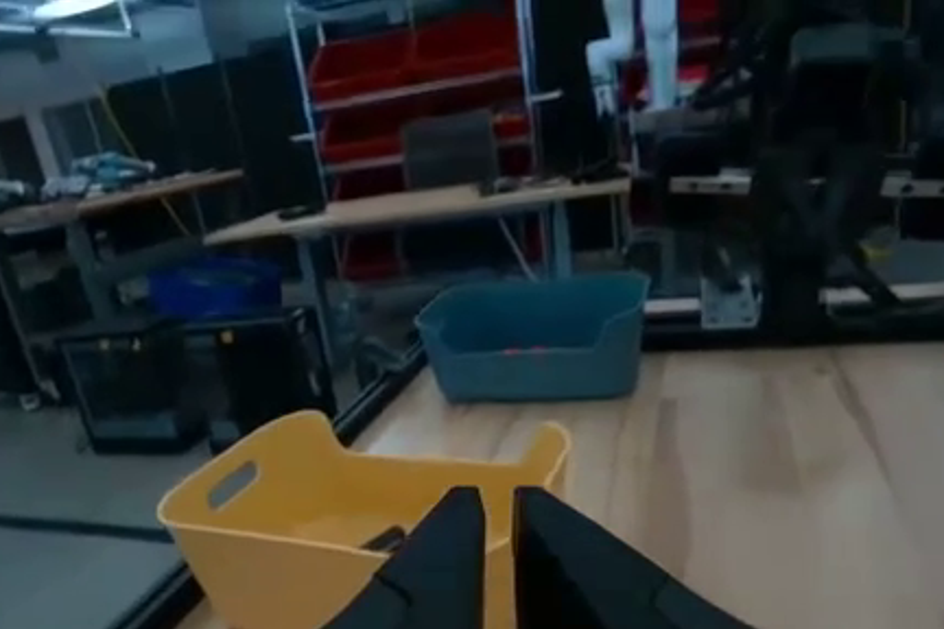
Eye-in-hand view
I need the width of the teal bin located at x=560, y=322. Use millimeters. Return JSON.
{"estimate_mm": 185}
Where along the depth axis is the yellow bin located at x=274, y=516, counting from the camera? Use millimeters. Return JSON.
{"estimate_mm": 451}
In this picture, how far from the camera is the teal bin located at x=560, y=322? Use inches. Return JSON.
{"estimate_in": 28.0}
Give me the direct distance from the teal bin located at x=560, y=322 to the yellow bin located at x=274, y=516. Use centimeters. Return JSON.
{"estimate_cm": 37.9}
